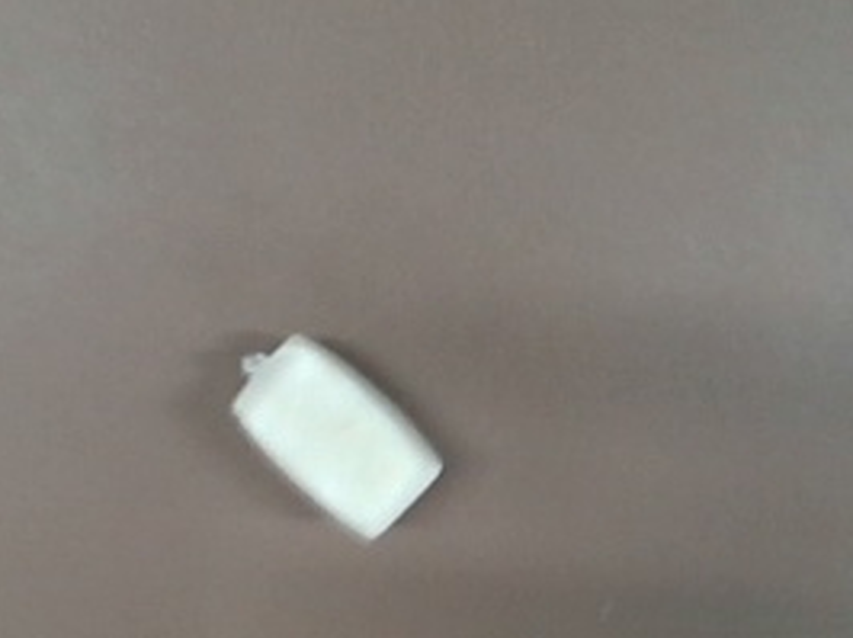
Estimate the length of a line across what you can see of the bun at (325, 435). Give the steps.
Physical size ≈ 4.0 cm
Edge pixels: (285, 481), (372, 382)
Size in the image = sqrt((372 - 285)^2 + (481 - 382)^2) = 132 px
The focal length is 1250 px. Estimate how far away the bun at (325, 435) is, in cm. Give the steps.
Depth = focal length * physical size / size in the image = 1250 * 4.0 / 132 = 37.9 cm
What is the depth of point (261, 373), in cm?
38.5
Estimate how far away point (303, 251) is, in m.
0.403
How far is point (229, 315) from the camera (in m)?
0.406
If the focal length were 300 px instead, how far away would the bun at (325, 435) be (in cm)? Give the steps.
Depth = focal length * physical size / size in the image = 300 * 4.0 / 132 = 9.1 cm
